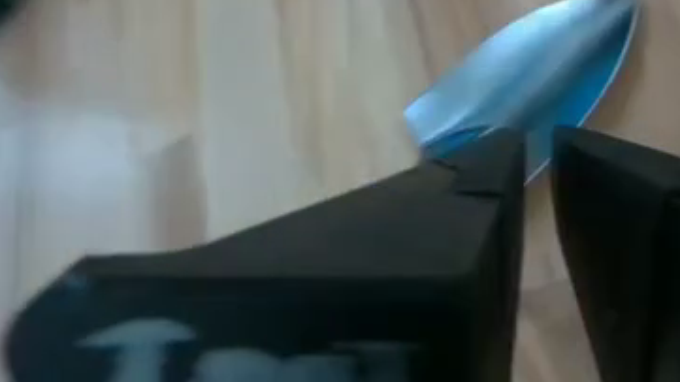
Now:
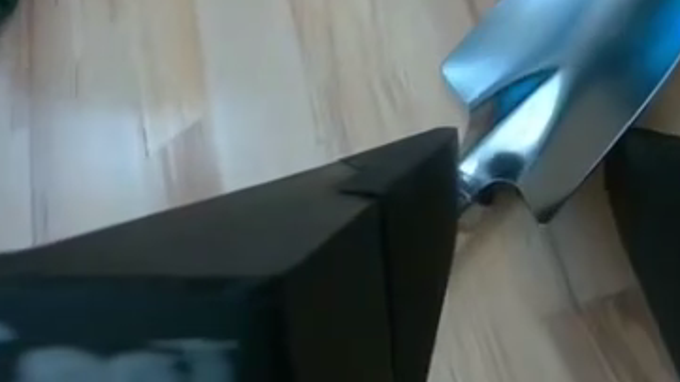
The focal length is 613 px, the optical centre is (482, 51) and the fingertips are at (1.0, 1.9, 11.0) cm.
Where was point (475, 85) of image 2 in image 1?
[427, 131]
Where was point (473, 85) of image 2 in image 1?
[426, 131]
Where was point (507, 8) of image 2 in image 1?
[459, 76]
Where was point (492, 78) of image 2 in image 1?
[441, 127]
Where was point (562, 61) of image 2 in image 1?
[495, 122]
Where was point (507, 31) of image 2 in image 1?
[453, 93]
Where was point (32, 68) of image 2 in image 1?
[30, 72]
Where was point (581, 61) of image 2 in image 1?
[510, 124]
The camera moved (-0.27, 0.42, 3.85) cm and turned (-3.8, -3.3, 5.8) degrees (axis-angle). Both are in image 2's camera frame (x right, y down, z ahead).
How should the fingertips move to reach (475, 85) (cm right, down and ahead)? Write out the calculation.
Same point in image 1: (427, 131)
Lens distortion: small
Corrected for the turn = (427, 131) rotated by (3.8, 3.3, -5.8) degrees = (469, 93)
Shift in y = 93 − 85 = 8 px, too small to triangulate
Depth by eye ≈ 11.4 cm
Right of the camera = (x − centre x) × depth ÷ focal length = (475 − 482) × 11.4 ÷ 613 = -0.1 cm
Down from the camera = (y − centre y) × depth ÷ focal length = (85 − 51) × 11.4 ÷ 613 = 0.6 cm
Offset = (right, down, depth) − fingertips = (-0.1, 0.6, 11.4) − (1.0, 1.9, 11.0) = (-1.1, -1.3, 0.4) cm
Between the fingers? maybe
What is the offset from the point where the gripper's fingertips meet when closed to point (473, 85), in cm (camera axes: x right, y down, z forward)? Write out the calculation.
Same point in image 1: (426, 131)
Lens distortion: small
Corrected for the turn = (426, 131) rotated by (3.8, 3.3, -5.8) degrees = (468, 93)
Shift in y = 93 − 85 = 8 px, too small to triangulate
Depth by eye ≈ 11.4 cm
Right of the camera = (x − centre x) × depth ÷ focal length = (473 − 482) × 11.4 ÷ 613 = -0.2 cm
Down from the camera = (y − centre y) × depth ÷ focal length = (85 − 51) × 11.4 ÷ 613 = 0.6 cm
Offset = (right, down, depth) − fingertips = (-0.2, 0.6, 11.4) − (1.0, 1.9, 11.0) = (-1.2, -1.3, 0.4) cm
Between the fingers? maybe
